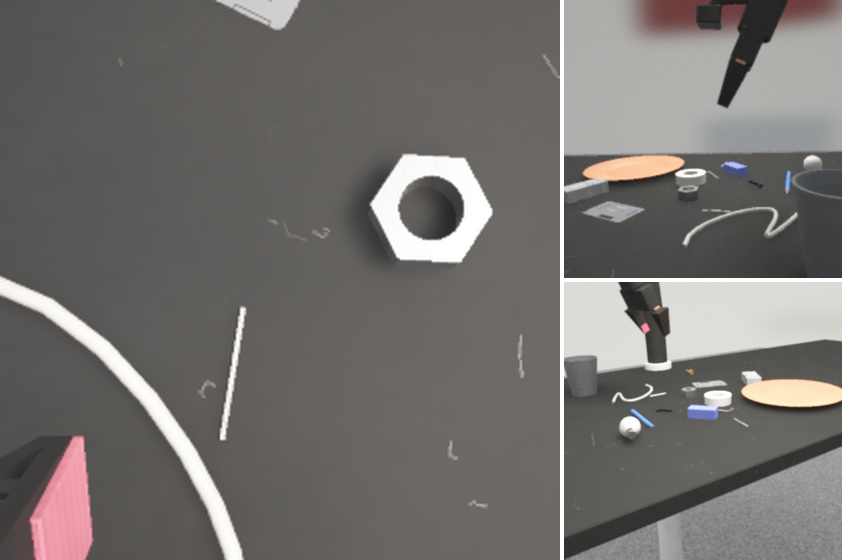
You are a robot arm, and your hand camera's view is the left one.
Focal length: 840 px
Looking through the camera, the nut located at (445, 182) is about 25.7 cm away.
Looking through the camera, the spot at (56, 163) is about 27.7 cm away.
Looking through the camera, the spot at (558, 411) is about 25.9 cm away.
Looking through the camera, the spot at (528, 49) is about 27.3 cm away.
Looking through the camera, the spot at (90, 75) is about 28.0 cm away.
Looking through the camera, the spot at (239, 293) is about 26.9 cm away.
